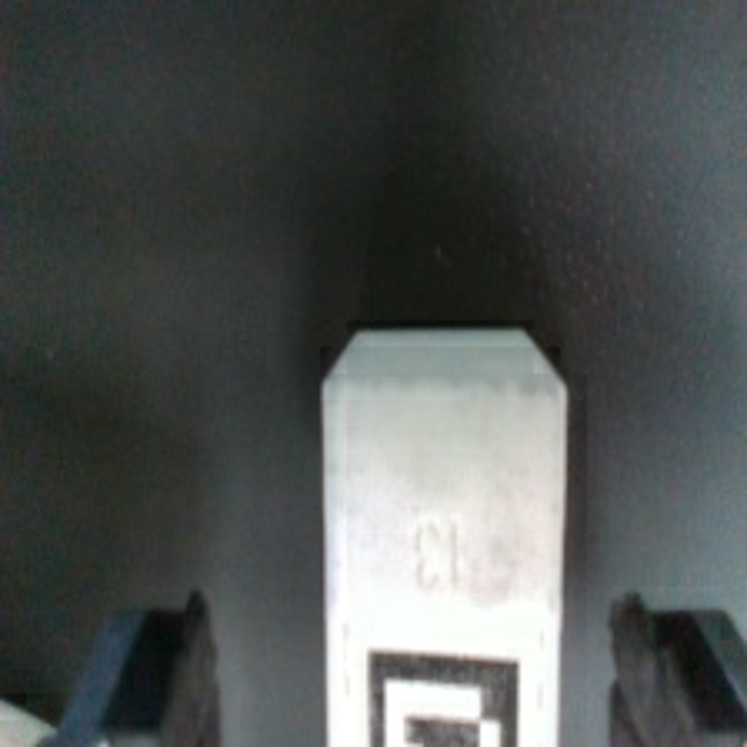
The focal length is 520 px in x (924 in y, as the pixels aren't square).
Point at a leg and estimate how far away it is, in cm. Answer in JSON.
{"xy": [441, 468], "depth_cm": 7.2}
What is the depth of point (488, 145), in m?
0.094
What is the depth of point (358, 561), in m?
0.074
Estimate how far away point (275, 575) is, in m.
0.104
